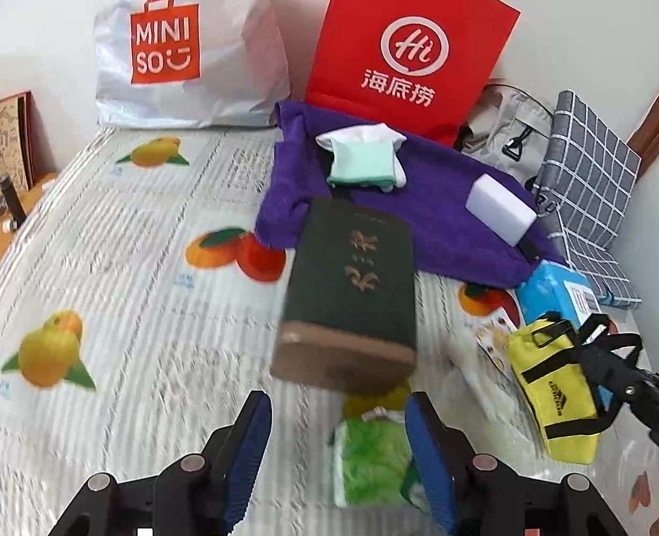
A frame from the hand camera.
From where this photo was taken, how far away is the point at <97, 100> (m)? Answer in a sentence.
In this image, the depth of the point at <97, 100> is roughly 0.322 m.
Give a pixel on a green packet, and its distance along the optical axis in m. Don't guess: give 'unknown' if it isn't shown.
<371, 458>, 0.162 m
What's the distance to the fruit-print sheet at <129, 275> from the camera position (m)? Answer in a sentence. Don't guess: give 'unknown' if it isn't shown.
The fruit-print sheet at <129, 275> sits 0.227 m from the camera.
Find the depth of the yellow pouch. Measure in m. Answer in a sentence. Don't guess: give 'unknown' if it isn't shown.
The distance from the camera to the yellow pouch is 0.180 m.
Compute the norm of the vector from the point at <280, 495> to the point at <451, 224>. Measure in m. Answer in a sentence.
The straight-line distance between the point at <280, 495> and the point at <451, 224> is 0.322 m.
